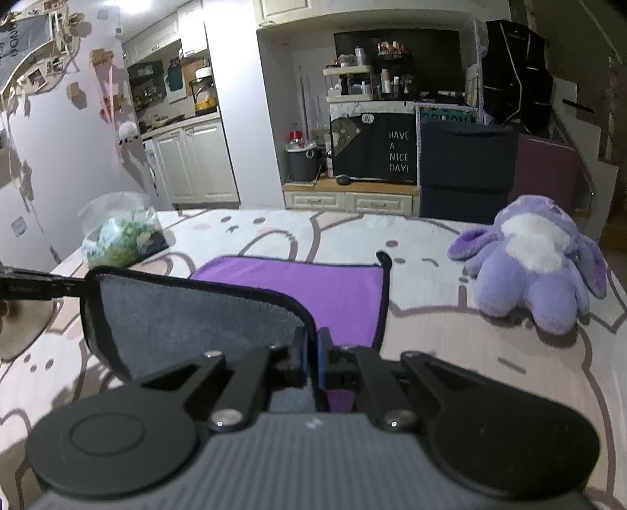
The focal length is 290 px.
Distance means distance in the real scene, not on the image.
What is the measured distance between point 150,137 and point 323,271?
2.901 m

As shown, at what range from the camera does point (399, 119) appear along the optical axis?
171.0 cm

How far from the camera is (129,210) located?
48.9 centimetres

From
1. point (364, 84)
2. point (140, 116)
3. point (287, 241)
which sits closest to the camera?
point (287, 241)

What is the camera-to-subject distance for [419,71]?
1.717m

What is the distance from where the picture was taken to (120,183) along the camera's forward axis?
1007 millimetres

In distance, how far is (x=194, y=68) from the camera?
2.229 m

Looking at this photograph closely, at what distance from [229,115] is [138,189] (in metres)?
1.230

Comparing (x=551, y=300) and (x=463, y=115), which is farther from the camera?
(x=463, y=115)

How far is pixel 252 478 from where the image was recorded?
0.039 meters

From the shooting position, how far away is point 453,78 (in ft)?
5.440

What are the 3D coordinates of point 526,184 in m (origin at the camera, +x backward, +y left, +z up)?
(-1.296, -1.216, 0.470)

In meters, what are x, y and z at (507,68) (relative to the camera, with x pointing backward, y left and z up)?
(-1.123, -1.138, 1.164)

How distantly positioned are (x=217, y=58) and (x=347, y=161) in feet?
4.332

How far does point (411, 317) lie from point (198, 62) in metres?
3.013

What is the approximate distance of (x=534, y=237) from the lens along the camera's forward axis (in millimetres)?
284

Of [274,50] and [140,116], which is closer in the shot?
[274,50]

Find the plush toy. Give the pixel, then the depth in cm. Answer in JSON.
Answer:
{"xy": [533, 263], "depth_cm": 25.8}
